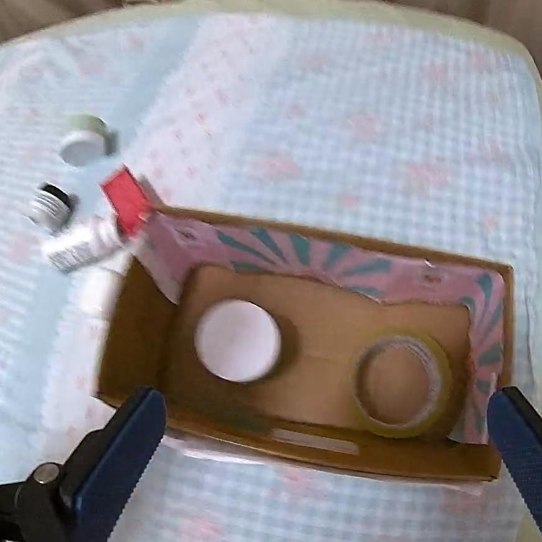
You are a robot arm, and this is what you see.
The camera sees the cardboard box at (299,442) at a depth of 25 cm.
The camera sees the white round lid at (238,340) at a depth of 30 cm.
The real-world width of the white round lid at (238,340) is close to 7 cm.
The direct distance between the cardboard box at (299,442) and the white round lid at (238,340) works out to 10 cm.
